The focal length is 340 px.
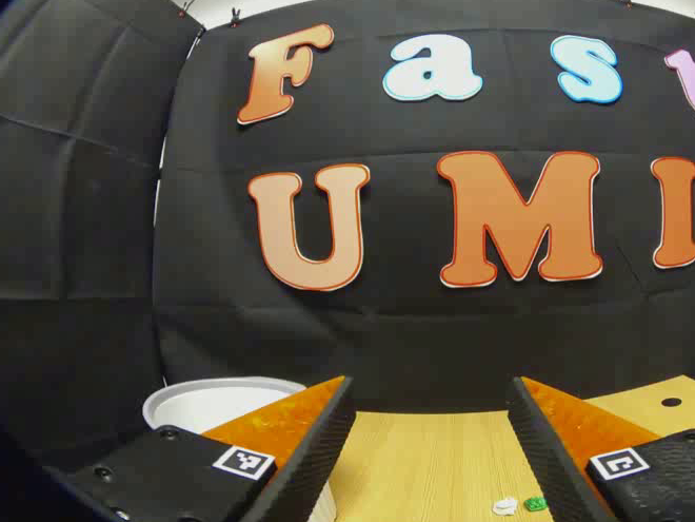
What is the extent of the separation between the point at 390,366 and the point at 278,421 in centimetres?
60.8

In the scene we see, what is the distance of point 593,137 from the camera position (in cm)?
54.1

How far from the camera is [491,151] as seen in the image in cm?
60.3

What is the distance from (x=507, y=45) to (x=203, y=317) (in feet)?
3.418

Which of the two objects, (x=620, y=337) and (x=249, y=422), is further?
(x=620, y=337)

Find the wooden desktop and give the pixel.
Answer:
(430, 465)

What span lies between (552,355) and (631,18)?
3.673 feet

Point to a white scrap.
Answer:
[504, 506]

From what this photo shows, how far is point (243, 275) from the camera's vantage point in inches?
28.84

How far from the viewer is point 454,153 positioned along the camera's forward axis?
61.0 cm

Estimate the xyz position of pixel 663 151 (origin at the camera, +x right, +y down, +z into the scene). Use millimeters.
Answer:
(731, -282, 488)

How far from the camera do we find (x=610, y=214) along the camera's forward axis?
0.533 meters

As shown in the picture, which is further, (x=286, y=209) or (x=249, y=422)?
(x=286, y=209)

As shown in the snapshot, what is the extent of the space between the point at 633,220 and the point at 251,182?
0.854 meters

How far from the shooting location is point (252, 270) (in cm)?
72.7

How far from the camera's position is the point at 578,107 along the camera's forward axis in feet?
1.784

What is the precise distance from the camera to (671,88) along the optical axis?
1.502 ft

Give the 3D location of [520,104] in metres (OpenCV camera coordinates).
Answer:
(0.359, -0.382, 0.580)
